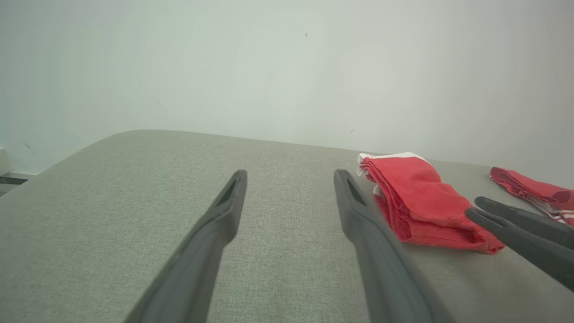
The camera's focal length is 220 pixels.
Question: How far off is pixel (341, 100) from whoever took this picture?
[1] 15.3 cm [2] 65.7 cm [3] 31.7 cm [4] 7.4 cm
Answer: [2] 65.7 cm

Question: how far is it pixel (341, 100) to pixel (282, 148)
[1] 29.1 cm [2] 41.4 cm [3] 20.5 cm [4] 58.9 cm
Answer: [1] 29.1 cm

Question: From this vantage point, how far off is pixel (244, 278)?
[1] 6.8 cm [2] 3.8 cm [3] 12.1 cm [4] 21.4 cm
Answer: [4] 21.4 cm

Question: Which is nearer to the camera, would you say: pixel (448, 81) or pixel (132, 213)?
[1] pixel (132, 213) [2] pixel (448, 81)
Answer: [1] pixel (132, 213)

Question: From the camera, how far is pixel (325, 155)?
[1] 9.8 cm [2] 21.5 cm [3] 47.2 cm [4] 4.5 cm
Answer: [3] 47.2 cm

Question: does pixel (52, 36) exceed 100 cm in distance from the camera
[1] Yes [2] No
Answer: [2] No

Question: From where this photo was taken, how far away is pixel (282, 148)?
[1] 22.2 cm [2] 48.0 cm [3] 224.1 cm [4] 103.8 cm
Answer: [2] 48.0 cm

